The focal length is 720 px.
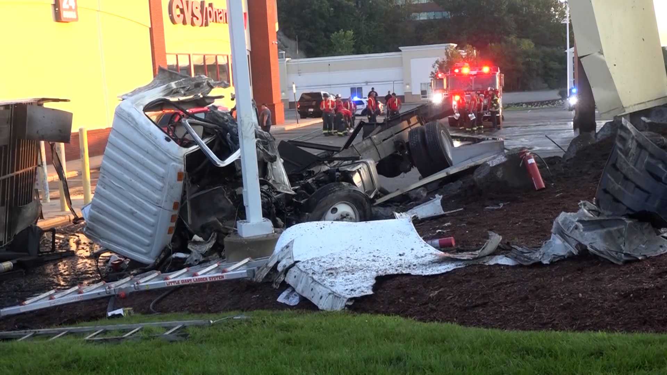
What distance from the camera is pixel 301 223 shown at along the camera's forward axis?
760cm

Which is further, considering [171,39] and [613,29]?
[171,39]

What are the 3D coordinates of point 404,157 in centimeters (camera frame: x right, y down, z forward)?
(121, -51, 1227)

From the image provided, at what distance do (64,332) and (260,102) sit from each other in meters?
35.2

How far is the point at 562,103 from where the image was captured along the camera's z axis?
49.5m

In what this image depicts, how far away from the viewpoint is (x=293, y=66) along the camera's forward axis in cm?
6350

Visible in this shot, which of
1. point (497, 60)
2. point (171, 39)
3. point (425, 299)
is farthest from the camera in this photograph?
point (497, 60)

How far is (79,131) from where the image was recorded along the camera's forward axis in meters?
13.7

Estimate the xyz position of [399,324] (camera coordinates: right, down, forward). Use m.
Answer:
(0.42, 0.86, 4.53)

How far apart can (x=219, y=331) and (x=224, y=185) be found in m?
4.11

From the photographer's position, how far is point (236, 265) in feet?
23.0

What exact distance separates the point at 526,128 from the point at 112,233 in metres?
22.8

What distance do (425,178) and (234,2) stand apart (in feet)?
15.8

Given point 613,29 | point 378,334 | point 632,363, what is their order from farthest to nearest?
point 613,29 > point 378,334 > point 632,363

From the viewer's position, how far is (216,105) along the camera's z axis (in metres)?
9.79

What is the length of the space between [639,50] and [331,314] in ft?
17.1

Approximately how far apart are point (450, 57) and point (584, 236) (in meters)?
50.4

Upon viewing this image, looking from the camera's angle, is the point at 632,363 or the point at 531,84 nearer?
the point at 632,363

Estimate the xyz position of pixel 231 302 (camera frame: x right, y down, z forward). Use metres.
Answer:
(-0.87, 0.97, 6.11)

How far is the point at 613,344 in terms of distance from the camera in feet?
11.8

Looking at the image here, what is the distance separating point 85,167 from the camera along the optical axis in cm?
1377

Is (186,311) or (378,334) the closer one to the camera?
(378,334)

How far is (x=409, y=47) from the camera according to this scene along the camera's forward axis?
62438 millimetres
